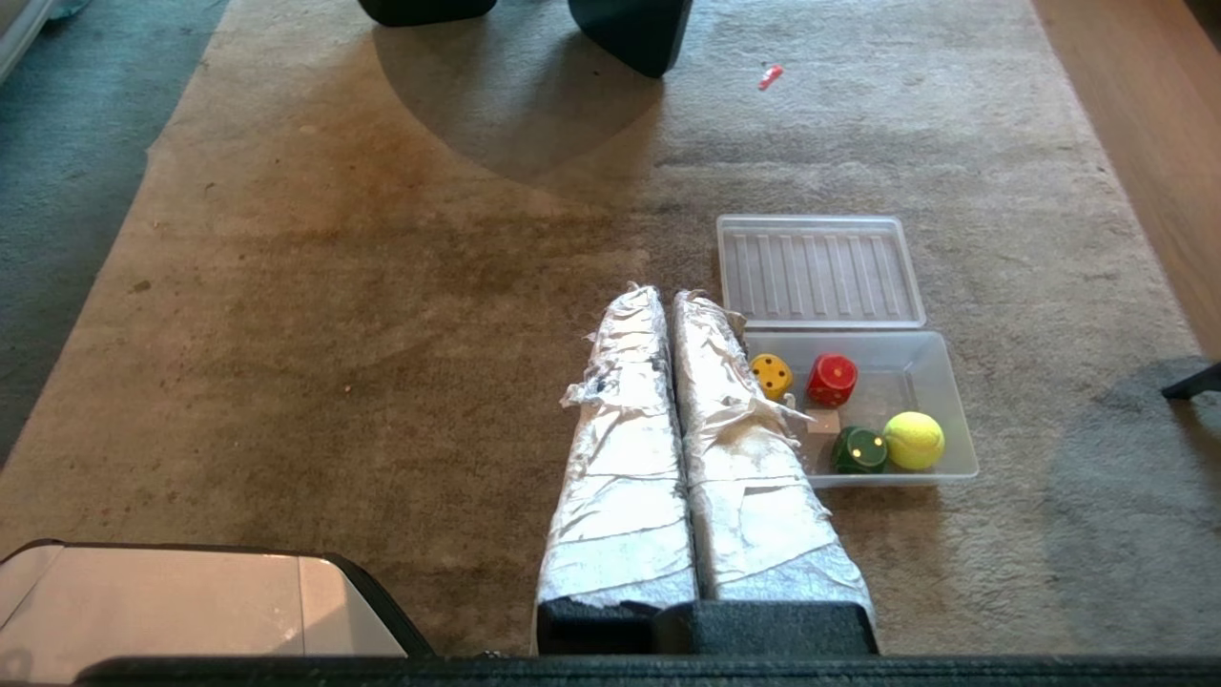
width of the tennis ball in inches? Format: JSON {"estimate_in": 2.5}
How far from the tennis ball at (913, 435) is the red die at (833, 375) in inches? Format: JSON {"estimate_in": 4.4}
